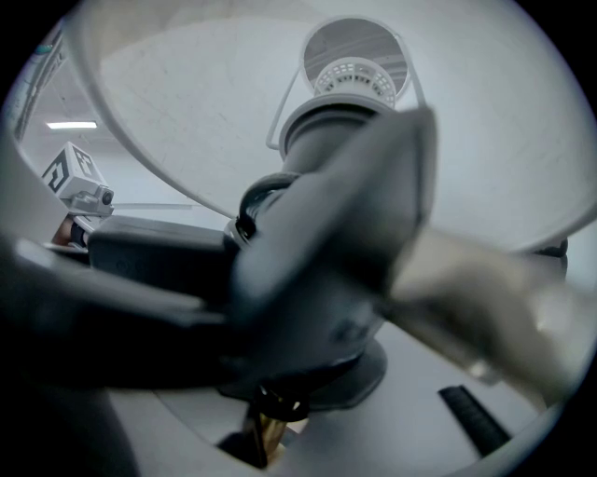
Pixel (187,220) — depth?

about 3.526 metres

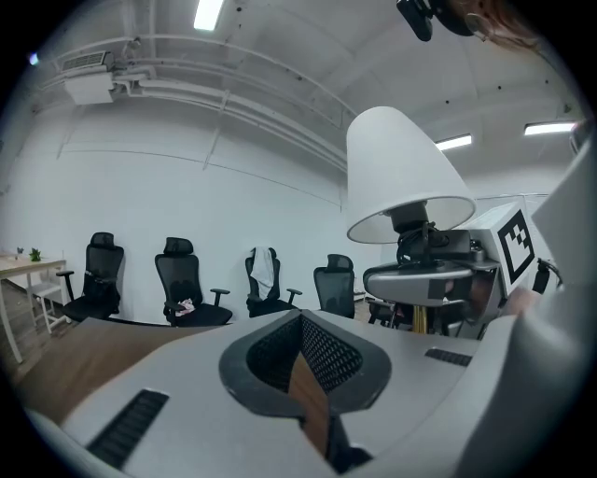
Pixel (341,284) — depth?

about 1.308 metres

